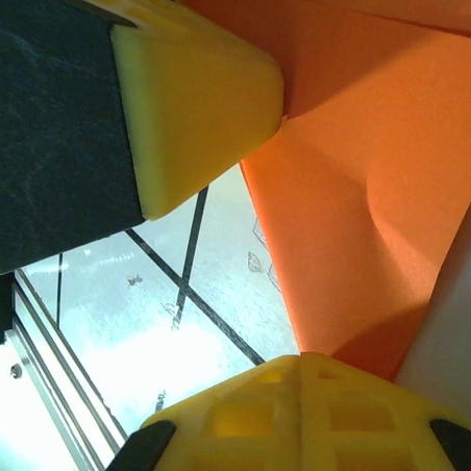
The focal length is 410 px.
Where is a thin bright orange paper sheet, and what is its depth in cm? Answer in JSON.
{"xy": [364, 183], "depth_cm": 8.4}
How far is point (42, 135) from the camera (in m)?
0.067
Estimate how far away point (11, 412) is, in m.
0.342
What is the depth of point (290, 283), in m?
0.102
